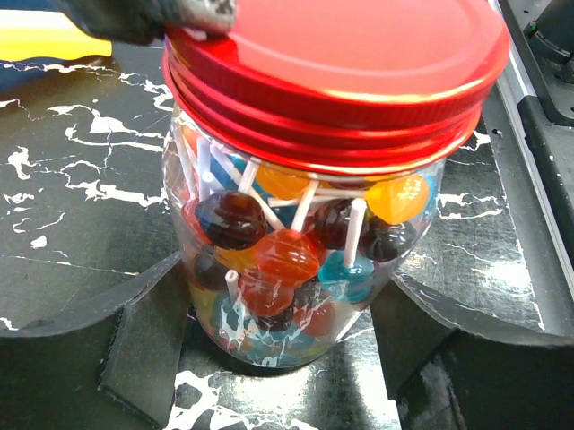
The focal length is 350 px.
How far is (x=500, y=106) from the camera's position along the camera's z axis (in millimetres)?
301

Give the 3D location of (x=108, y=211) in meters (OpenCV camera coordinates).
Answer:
(-0.093, -0.003, 0.180)

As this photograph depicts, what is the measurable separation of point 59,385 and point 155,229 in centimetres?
12.1

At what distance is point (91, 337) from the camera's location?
7.2 centimetres

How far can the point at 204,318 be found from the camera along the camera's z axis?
13.1cm

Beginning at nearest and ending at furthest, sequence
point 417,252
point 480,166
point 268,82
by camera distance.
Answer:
point 268,82 → point 417,252 → point 480,166

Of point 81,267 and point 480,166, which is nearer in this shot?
point 81,267

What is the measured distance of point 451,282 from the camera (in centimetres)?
18.6

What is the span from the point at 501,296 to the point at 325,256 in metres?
0.153

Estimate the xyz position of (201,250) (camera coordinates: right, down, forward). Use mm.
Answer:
(-23, 8, 91)

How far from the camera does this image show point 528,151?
26.7cm

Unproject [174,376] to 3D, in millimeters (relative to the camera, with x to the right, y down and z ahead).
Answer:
(-41, 57, 126)

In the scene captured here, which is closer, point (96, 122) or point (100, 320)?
point (100, 320)

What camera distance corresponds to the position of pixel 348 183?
68 mm

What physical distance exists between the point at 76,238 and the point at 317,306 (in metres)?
0.134

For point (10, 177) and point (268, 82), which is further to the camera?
point (10, 177)

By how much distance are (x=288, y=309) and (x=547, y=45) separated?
346mm

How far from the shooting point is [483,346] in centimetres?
6.5

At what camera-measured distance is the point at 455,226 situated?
8.11 inches

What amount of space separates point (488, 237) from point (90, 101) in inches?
10.11

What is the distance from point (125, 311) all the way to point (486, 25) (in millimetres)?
100

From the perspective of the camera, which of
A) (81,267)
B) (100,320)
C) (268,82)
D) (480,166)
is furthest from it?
(480,166)

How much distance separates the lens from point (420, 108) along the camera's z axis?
0.052m
